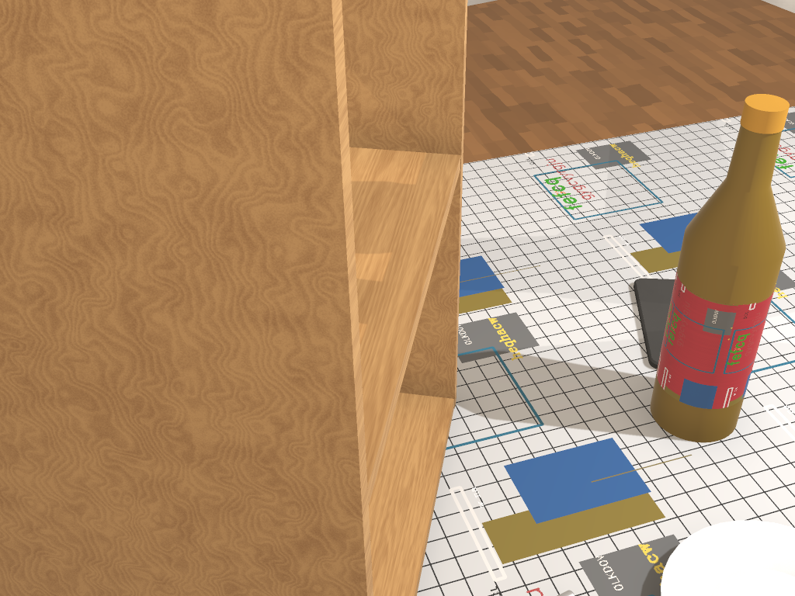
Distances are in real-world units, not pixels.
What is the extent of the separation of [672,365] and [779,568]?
0.178 meters

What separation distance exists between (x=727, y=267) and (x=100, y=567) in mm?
486

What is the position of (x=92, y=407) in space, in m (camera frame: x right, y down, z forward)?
(-0.135, 0.049, 0.407)

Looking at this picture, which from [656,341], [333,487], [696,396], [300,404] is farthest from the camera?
[656,341]

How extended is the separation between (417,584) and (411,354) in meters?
0.210

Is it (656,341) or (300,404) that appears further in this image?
(656,341)

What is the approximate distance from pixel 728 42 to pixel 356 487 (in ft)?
12.634

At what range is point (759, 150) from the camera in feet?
2.164

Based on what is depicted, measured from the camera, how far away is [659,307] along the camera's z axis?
0.944 meters

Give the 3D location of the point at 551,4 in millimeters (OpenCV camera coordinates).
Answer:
(706, -1346, 4218)

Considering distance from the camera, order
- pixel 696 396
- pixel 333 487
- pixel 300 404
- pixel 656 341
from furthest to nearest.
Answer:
pixel 656 341
pixel 696 396
pixel 333 487
pixel 300 404

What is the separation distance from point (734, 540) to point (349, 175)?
1.701 feet

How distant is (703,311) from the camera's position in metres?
0.726

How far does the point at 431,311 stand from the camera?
0.780m

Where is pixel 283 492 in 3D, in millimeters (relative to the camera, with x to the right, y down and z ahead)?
(-52, 88, 417)

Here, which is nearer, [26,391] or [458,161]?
[26,391]

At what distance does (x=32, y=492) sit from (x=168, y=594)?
0.294 feet

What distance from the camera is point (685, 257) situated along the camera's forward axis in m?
0.725

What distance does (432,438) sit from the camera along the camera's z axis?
794 millimetres

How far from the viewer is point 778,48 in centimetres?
374.8

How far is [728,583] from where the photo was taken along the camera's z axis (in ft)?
2.233

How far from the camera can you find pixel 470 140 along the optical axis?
313.6cm
